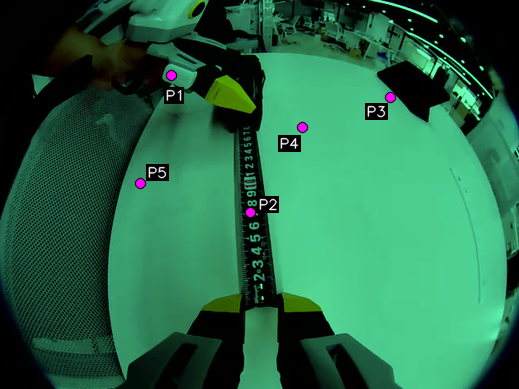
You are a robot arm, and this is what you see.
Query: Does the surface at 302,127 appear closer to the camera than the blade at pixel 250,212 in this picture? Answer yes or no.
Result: No
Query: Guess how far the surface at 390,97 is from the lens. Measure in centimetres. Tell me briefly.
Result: Close to 27.8 cm.
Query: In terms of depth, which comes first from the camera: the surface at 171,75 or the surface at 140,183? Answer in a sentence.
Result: The surface at 171,75 sits closer.
